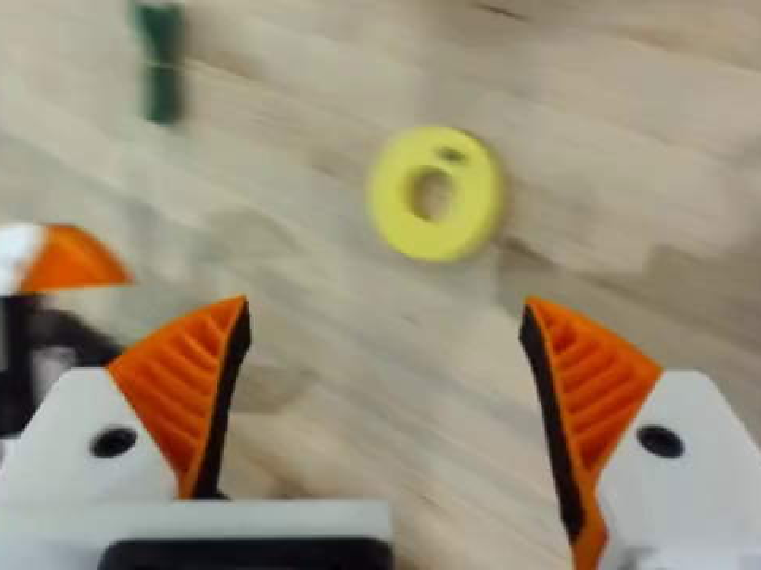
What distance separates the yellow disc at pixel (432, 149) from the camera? It's about 37.8 centimetres away.
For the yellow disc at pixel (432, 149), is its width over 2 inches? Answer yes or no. yes
